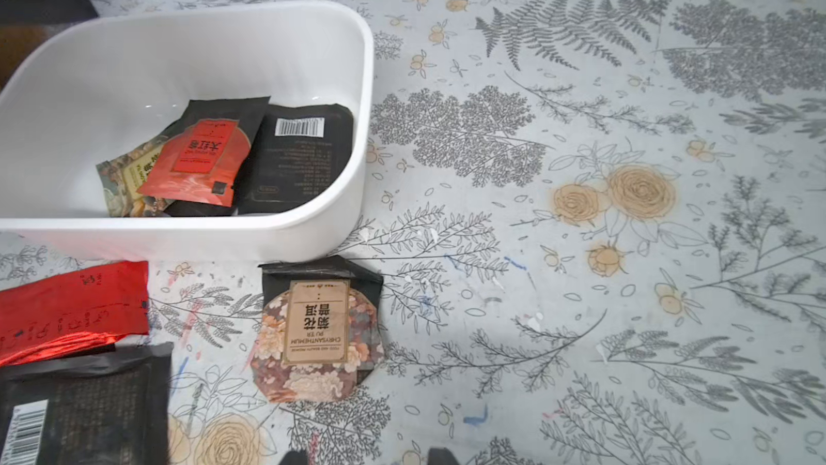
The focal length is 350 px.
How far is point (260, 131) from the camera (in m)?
0.256
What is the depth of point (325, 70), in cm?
25.8
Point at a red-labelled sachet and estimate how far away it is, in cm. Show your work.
Position in the image: (49, 318)
Edges: (29, 284), (50, 358)
Apparent size = sqrt((50 - 29)^2 + (358 - 284)^2) = 77 px
True size ≈ 4.7 cm
Depth = focal length * true size / apparent size = 350 * 4.7 / 77 = 21.4 cm
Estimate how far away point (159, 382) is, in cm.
20.3
